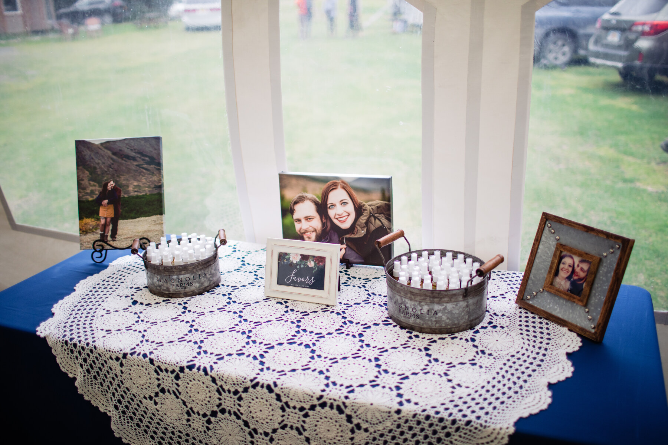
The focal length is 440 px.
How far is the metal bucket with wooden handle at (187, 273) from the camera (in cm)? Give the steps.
Opposite edges: (145, 269), (226, 242)
Actual size ≈ 28.5 cm
Size in pixels = sqrt((226 - 145)^2 + (269 - 242)^2) = 85 px
Depth = focal length * actual size / size in pixels = 440 * 28.5 / 85 = 147.5 cm
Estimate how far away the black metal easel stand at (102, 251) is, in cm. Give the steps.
Opposite edges: (92, 245), (150, 242)
Actual size ≈ 23.0 cm
Size in pixels = sqrt((150 - 92)^2 + (245 - 242)^2) = 58 px
Depth = focal length * actual size / size in pixels = 440 * 23.0 / 58 = 174.5 cm
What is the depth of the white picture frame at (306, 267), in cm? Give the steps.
Opposite edges: (265, 271), (338, 271)
Actual size ≈ 23.8 cm
Size in pixels = 338 - 265 = 73 px
Depth = focal length * actual size / size in pixels = 440 * 23.8 / 73 = 143.5 cm
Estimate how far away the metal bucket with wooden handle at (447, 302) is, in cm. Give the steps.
Opposite edges: (381, 259), (503, 259)
Actual size ≈ 34.0 cm
Size in pixels = 503 - 381 = 122 px
Depth = focal length * actual size / size in pixels = 440 * 34.0 / 122 = 122.6 cm
